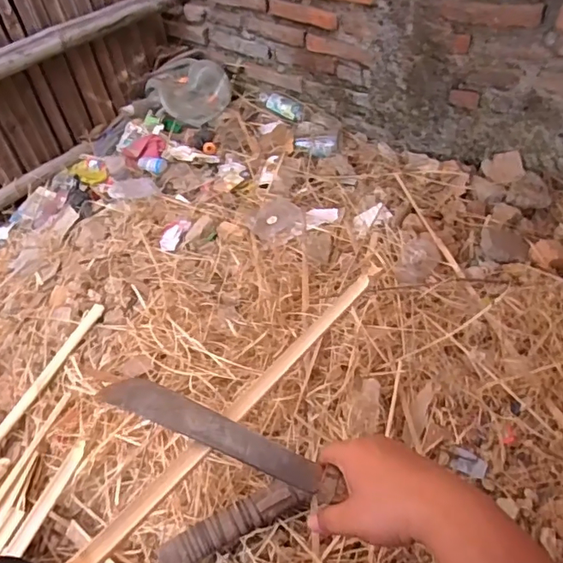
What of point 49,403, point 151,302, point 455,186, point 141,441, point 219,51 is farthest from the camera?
point 219,51

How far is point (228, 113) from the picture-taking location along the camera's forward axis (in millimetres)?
1497

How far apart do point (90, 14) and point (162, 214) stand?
0.57 m

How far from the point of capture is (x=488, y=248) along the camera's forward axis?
1045mm

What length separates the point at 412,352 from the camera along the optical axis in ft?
2.99

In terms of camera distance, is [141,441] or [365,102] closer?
[141,441]

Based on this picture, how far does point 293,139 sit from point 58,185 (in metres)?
0.64

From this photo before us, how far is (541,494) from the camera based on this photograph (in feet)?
2.58

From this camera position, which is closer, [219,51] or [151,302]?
[151,302]

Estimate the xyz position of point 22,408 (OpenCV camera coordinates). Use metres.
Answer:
(-0.464, 0.228, 0.932)

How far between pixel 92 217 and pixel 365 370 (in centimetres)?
79.1

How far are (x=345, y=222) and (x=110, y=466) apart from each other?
697mm

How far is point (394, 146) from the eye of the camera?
137.8 cm

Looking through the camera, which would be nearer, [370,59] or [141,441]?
[141,441]

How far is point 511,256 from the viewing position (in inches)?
41.73

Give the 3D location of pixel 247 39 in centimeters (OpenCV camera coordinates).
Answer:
(-9.7, -69.6, 149.5)

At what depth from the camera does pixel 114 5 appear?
1399 millimetres

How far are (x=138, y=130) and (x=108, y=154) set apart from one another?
121 mm

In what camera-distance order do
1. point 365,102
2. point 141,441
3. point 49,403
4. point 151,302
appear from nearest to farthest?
point 141,441 < point 49,403 < point 151,302 < point 365,102

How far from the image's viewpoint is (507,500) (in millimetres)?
783

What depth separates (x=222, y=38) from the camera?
1.55 m

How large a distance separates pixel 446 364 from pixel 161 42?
1.31m

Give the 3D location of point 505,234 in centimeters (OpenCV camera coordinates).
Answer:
(47.2, -9.8, 109.7)
